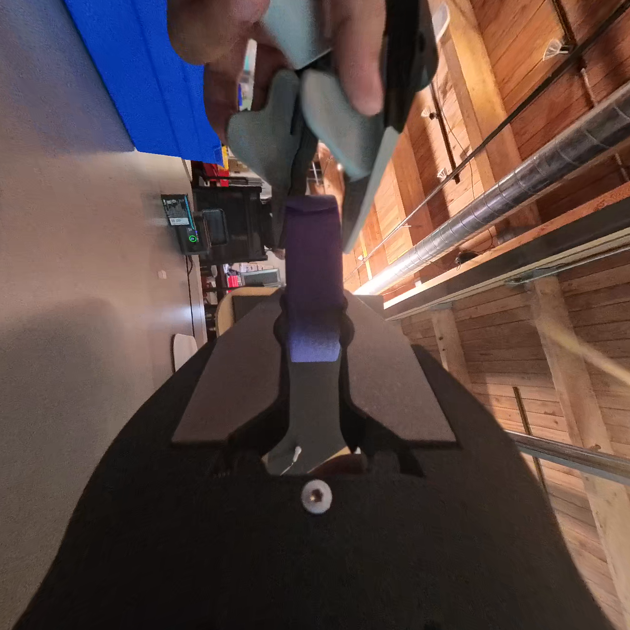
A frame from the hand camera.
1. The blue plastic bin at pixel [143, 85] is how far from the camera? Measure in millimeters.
254 millimeters
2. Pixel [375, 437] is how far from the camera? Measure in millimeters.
67 millimeters
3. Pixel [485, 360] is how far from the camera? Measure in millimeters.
3052 millimeters
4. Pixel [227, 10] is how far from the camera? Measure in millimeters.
96 millimeters
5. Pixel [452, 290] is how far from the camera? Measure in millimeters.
2588 millimeters
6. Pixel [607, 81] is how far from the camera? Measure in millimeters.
1807 millimeters
